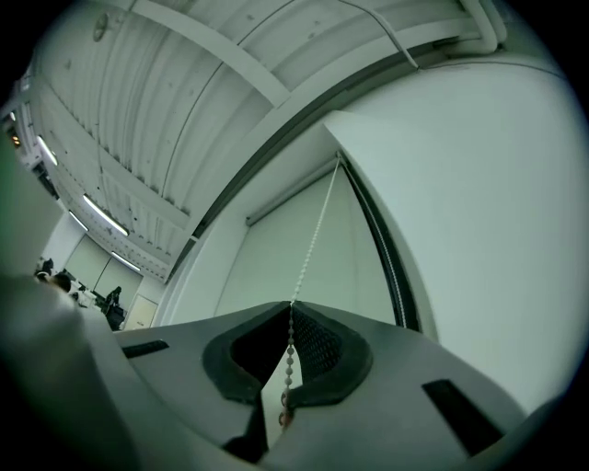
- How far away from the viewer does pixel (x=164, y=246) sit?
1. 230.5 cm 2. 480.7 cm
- 1
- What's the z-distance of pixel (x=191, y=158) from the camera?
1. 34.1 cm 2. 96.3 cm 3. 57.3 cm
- 2
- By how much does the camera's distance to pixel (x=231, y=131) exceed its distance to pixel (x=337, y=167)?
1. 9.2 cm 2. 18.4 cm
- 2
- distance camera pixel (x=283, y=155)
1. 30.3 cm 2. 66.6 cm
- 2
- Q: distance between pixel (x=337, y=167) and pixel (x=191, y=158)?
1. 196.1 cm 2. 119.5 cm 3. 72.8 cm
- 2
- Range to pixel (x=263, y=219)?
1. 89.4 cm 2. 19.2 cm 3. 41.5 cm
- 1
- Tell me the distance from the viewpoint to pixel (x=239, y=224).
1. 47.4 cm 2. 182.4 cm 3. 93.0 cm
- 3
